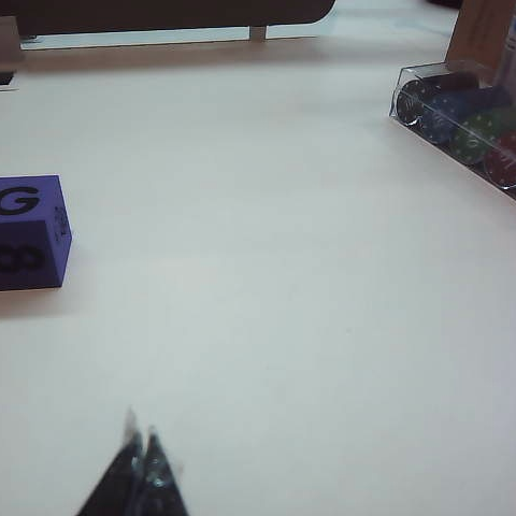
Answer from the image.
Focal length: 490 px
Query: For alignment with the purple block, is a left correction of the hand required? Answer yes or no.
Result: Yes.
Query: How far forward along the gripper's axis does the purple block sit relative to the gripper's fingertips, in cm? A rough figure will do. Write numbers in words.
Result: Eighteen centimetres.
